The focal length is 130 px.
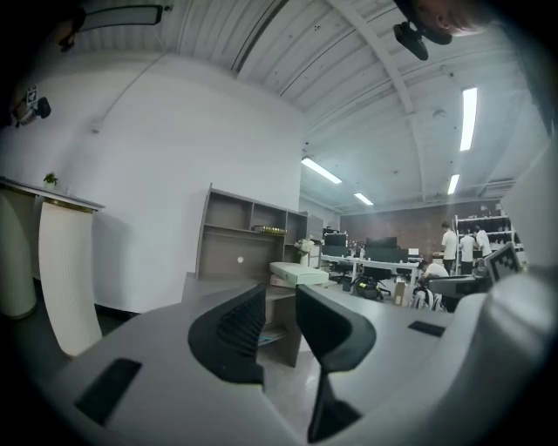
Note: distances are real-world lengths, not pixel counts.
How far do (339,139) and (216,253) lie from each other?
261.8 cm

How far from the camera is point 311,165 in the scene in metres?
2.327

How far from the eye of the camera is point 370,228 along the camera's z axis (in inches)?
186.13

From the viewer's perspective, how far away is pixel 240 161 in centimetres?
103.0

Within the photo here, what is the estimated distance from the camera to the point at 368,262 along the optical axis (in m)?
2.261

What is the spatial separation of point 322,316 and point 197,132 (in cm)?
126.8

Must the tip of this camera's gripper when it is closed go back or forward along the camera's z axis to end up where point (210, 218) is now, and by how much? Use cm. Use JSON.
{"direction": "forward", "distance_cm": 76.2}

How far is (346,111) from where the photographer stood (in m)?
1.469

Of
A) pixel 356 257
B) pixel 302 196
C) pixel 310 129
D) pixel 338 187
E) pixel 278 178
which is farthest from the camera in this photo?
pixel 302 196

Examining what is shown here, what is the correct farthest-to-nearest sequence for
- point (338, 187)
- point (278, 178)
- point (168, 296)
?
point (338, 187), point (278, 178), point (168, 296)

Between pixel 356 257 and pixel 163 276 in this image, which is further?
pixel 356 257

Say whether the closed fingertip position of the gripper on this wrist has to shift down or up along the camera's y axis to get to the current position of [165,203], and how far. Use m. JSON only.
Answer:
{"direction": "up", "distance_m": 0.175}

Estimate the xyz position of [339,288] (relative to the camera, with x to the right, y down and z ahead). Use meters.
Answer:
(1.387, 1.580, 2.749)

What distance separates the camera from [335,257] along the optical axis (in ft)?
9.508

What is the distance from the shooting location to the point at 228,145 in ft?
3.192

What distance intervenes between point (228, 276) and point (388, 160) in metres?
3.572

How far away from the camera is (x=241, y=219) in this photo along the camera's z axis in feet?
3.294

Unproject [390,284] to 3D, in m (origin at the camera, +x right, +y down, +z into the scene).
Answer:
(2.764, 1.586, 2.566)

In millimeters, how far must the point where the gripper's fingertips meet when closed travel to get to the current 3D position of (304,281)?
615

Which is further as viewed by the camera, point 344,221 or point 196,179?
point 344,221

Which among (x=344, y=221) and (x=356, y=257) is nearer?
(x=356, y=257)

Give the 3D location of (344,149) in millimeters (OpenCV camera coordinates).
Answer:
(1295, -1462, 2306)

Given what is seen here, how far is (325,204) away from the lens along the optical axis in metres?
5.021

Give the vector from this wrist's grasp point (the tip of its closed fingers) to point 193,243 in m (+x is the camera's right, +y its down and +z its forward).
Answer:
(-0.605, 0.096, 0.689)

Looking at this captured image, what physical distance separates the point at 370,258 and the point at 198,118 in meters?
3.297

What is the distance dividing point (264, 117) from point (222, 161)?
0.755 m

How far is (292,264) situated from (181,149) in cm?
119.0
